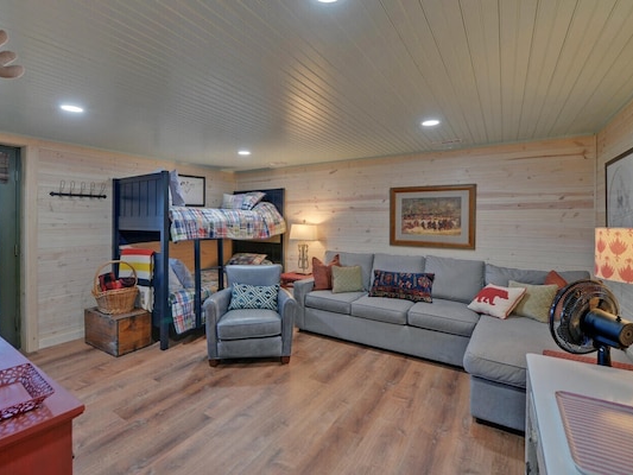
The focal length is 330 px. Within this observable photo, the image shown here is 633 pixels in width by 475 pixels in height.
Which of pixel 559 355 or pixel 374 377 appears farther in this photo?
pixel 374 377

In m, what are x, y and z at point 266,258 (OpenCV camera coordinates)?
(-0.85, 0.35, 5.54)

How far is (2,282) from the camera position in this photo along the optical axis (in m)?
3.31

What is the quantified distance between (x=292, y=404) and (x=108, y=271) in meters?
3.03

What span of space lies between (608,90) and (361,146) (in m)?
2.15

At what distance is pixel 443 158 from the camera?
4.25 meters

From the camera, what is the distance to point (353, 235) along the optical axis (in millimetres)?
4887

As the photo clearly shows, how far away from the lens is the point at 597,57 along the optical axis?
1.92m

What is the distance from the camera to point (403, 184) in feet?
14.8

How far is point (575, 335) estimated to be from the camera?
1558 millimetres

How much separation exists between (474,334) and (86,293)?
13.9 ft

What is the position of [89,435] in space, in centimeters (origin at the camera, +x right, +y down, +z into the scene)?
(-148, 129, 209)

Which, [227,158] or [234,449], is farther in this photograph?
[227,158]

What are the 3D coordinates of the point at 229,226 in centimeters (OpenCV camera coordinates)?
(-114, -15, 428)

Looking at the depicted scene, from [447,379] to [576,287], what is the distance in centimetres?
183

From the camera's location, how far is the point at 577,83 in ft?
7.48

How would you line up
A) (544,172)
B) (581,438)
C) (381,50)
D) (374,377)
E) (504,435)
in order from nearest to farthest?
(581,438), (381,50), (504,435), (374,377), (544,172)

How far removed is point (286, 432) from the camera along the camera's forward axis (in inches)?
87.0

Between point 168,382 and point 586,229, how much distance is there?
14.2 ft

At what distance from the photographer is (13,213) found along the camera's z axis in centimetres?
335

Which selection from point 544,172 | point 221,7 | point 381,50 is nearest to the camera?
point 221,7

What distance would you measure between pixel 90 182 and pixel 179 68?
2.79 metres

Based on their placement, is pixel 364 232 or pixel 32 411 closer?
pixel 32 411
